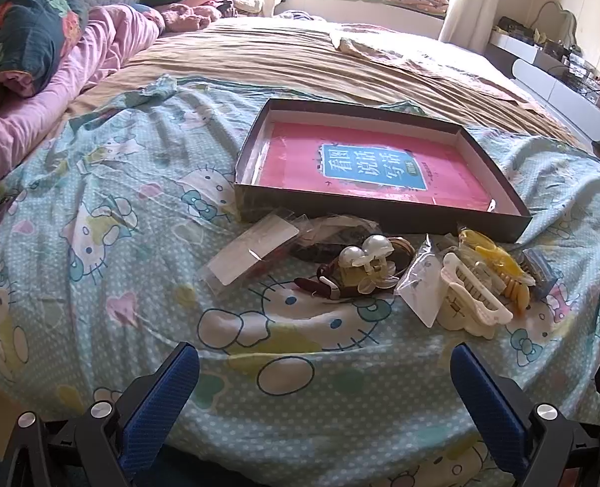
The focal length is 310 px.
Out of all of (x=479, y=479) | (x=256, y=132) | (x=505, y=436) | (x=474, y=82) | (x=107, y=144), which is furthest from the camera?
(x=474, y=82)

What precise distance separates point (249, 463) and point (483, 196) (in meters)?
0.378

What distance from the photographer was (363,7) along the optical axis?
2122mm

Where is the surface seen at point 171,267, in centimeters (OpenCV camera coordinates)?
(-10.4, 1.8, 23.3)

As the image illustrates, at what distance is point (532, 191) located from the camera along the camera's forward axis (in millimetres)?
355

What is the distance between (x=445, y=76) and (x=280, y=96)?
578 mm

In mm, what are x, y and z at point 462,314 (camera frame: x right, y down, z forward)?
(122, 53, 202)

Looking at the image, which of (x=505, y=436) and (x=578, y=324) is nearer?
(x=505, y=436)

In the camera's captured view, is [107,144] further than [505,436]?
Yes

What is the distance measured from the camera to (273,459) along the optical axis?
0.159m

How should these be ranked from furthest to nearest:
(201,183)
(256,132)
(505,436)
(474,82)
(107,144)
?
(474,82) → (107,144) → (256,132) → (201,183) → (505,436)

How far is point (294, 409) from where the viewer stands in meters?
0.177

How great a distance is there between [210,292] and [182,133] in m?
0.285

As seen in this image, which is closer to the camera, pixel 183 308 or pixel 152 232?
pixel 183 308

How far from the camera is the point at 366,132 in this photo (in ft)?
1.394

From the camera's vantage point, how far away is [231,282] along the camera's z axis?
0.697 ft

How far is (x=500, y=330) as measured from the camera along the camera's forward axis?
0.208 meters

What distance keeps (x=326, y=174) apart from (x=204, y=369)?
0.236 metres

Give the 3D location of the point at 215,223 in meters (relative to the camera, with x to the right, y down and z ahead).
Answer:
(-0.078, -0.019, 0.275)

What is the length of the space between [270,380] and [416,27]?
3.040 meters

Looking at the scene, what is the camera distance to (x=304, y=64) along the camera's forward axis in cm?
68.1

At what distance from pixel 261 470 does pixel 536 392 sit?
0.711ft

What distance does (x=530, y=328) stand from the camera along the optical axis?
20.4cm
